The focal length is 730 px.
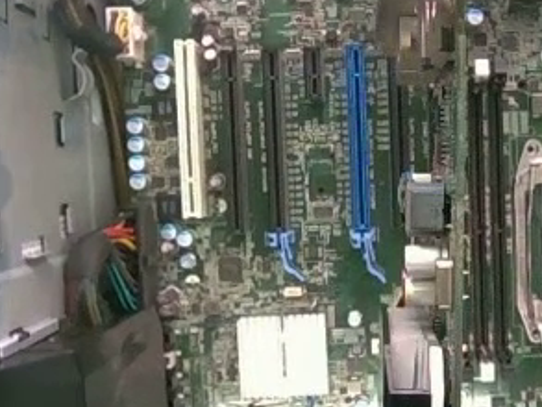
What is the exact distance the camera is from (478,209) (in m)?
0.355

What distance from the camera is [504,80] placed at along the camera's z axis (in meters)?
0.343

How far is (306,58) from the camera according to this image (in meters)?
0.362

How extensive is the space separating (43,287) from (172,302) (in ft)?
0.295

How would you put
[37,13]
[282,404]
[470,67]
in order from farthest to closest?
[282,404]
[470,67]
[37,13]

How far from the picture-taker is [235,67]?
14.46 inches

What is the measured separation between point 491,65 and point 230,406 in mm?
216

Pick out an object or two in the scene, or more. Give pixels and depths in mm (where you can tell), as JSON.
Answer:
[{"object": "gpu", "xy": [420, 376]}, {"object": "motherboard", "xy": [295, 376], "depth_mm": 367}]

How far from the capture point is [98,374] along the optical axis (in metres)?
0.279

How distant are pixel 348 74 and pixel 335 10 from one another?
3.3cm

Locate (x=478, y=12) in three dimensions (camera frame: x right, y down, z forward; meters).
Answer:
(0.102, -0.095, 0.351)

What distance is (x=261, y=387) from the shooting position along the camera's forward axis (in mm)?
369

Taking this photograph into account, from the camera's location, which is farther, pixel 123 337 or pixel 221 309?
pixel 221 309

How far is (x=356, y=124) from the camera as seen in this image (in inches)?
14.19

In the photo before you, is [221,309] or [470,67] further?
[221,309]

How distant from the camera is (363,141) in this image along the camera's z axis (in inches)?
14.19

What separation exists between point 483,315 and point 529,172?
7.5 centimetres

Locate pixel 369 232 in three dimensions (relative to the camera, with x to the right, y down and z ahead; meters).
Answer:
(0.049, 0.014, 0.357)
